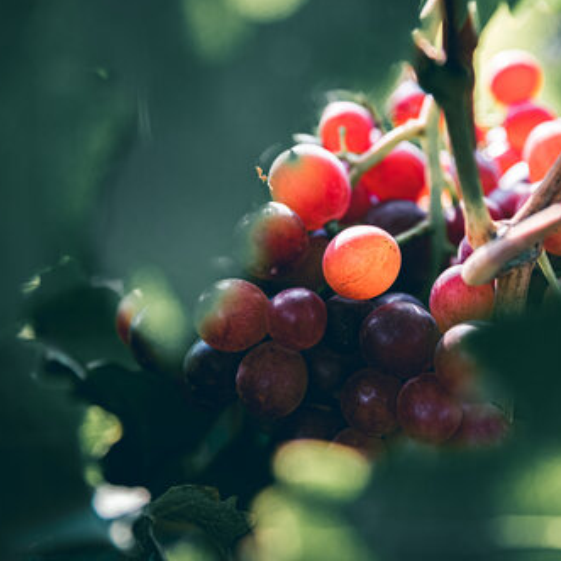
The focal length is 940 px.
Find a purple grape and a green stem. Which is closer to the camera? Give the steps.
Purple grape: pixel (399, 339), depth ≈ 19.5 cm
Green stem: pixel (436, 190), depth ≈ 21.6 cm
Depths: 19.5 < 21.6
Closer to the camera: purple grape
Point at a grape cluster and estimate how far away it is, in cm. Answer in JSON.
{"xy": [372, 285], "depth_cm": 20.2}
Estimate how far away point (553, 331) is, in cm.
14.4
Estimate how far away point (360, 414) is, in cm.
20.0
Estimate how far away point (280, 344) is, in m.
0.206
